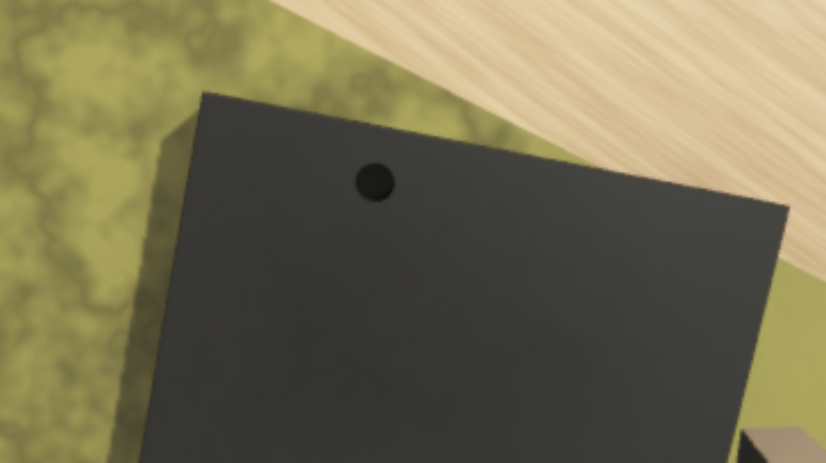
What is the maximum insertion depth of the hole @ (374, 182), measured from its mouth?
0.5 in
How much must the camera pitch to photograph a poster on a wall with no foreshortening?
83°
